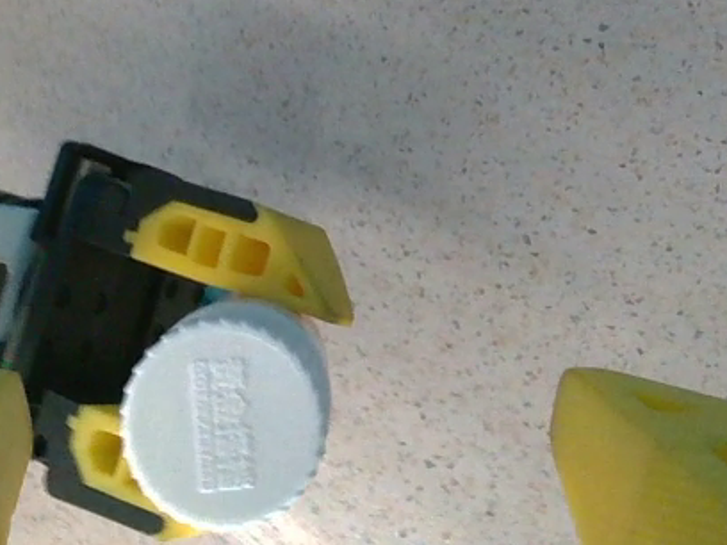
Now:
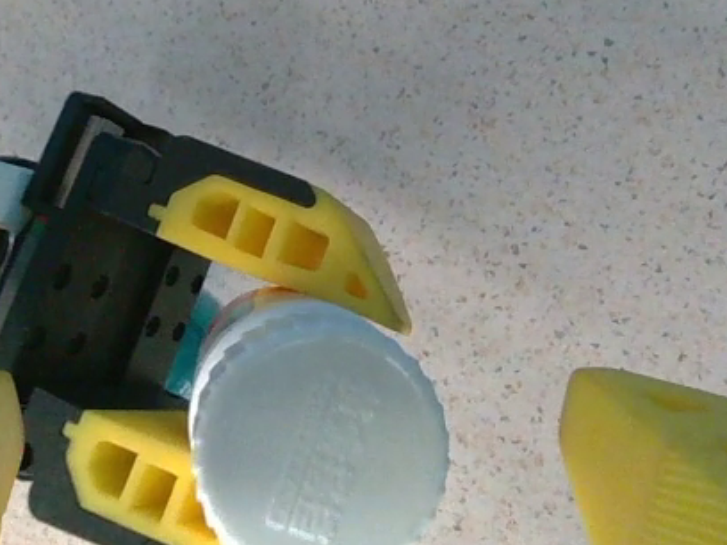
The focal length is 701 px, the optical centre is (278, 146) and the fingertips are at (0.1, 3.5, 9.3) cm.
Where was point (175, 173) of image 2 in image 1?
[142, 203]
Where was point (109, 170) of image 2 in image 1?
[90, 205]
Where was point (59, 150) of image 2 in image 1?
[56, 191]
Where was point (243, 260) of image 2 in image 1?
[200, 271]
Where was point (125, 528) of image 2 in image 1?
[119, 499]
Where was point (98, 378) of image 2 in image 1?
[111, 378]
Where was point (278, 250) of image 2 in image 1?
[229, 260]
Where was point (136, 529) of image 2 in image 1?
[127, 500]
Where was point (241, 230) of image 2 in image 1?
[198, 246]
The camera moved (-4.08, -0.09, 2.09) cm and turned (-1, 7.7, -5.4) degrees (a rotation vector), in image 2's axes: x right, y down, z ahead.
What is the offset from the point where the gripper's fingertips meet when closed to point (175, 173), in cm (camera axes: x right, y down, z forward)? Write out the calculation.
Same point in image 1: (142, 203)
Lens distortion: small
Corrected for the turn = (142, 203) rotated by (1, -7.7, 5.4) degrees = (37, 175)
Shift in x = 37 - 175 = -138 px
Pixels from centre = 37 - 278 = -241 px
Depth = (focal length × move right - pixels from centre × move ahead) / shift = (701 × (-4.08) - (-241) × 2.09) / (-138) = (-2860.08 - (-503.69)) / (-138) = -2356.39 / (-138) = 17.1 cm
Right of the camera = (x - centre x) × depth / focal length = (175 - 278) × 17.1 / 701 = -2.5 cm
Down from the camera = (y - centre y) × depth / focal length = (173 - 146) × 17.1 / 701 = 0.7 cm
From the fingertips = (right, down, depth) - fingertips = (-2.5, 0.7, 17.1) - (0.1, 3.5, 9.3) = (-2.6, -2.8, 7.8) cm
Between the fingers? no
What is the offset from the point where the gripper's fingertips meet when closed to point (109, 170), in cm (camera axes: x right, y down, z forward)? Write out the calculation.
Same point in image 1: (90, 205)
Lens distortion: small
Corrected for the turn = (90, 205) rotated by (1, -7.7, 5.4) degrees = (-19, 172)
Shift in x = -19 - 109 = -128 px
Pixels from centre = -19 - 278 = -297 px
Depth = (focal length × move right - pixels from centre × move ahead) / shift = (701 × (-4.08) - (-297) × 2.09) / (-128) = (-2860.08 - (-620.73)) / (-128) = -2239.35 / (-128) = 17.5 cm
Right of the camera = (x - centre x) × depth / focal length = (109 - 278) × 17.5 / 701 = -4.2 cm
Down from the camera = (y - centre y) × depth / focal length = (170 - 146) × 17.5 / 701 = 0.6 cm
From the fingertips = (right, down, depth) - fingertips = (-4.2, 0.6, 17.5) - (0.1, 3.5, 9.3) = (-4.3, -2.9, 8.2) cm
Between the fingers? no
